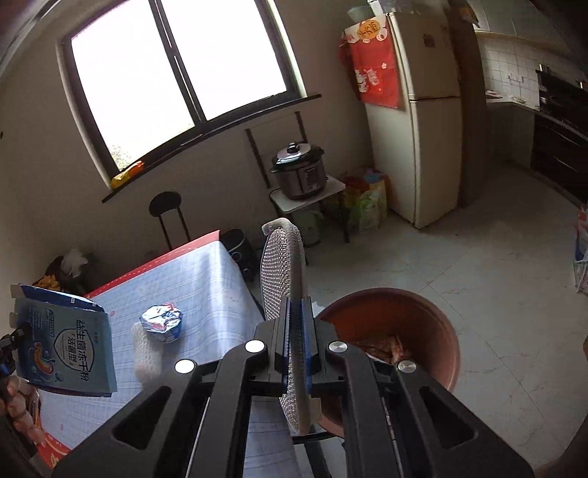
Operator: Judging by the photo, is the fridge seen at (422, 121) more to the left or more to the right than the black stool seen at (165, 203)?
A: left
B: right
Robot: B
Operator: In image coordinates, must the fridge seen at (422, 121) move up or down to reach the black stool seen at (165, 203)?
A: up
B: down
Robot: B
Operator: What camera-frame translation would place the pressure cooker seen at (300, 172) exactly where the brown round bin seen at (437, 331) is (left/right, up/down, forward/back)?
A: left: 0.20 m, then up: 0.51 m, then back: 0.82 m
B: left: 0.20 m, then down: 0.51 m, then back: 0.82 m
C: right: 0.20 m, then down: 0.51 m, then back: 0.82 m
D: right: 0.20 m, then up: 0.51 m, then back: 0.82 m
Robot: C
Operator: Is the 0.1 m opening of the gripper wide enough for the pressure cooker seen at (300, 172)?
A: No
B: Yes
Robot: A
Operator: Measured from the camera, is the fridge seen at (422, 121) farther or closer than the brown round bin seen at (437, 331)?
A: farther
B: closer
Robot: A
Operator: is the brown round bin seen at (437, 331) closer to the camera than the black stool seen at (165, 203) or farther? choose one please
A: farther
B: closer
Robot: B
